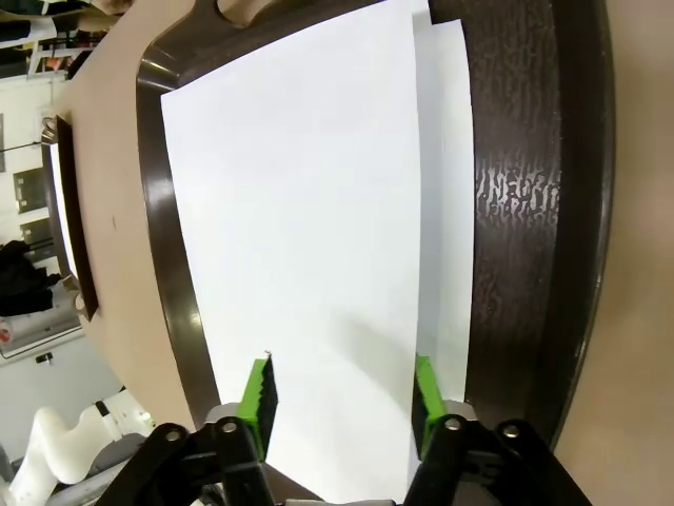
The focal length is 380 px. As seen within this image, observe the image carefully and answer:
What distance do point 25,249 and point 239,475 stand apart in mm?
4376

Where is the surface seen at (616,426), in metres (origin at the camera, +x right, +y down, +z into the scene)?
(0.109, 0.063, 0.110)

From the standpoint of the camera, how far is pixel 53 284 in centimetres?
321.6

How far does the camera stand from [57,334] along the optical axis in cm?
346.5

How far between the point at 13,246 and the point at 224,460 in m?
4.320

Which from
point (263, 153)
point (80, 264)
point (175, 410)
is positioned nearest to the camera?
point (263, 153)

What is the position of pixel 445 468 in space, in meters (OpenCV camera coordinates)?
(0.025, 0.049, 0.079)

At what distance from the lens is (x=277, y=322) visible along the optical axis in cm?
22.1

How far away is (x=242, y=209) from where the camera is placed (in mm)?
206

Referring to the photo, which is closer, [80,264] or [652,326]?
[652,326]

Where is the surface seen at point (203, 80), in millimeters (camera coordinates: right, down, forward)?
(-86, -117, 211)

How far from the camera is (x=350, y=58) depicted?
14.3 centimetres

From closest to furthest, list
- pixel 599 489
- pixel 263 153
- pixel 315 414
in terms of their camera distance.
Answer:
pixel 599 489
pixel 263 153
pixel 315 414

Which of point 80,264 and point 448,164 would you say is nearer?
point 448,164

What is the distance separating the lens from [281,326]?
219mm

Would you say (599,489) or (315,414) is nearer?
(599,489)

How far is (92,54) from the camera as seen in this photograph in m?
0.381

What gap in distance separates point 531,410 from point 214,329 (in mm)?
233

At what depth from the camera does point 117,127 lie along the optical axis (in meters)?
0.347

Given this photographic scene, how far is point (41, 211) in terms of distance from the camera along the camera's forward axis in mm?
3100

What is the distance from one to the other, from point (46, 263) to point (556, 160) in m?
4.479
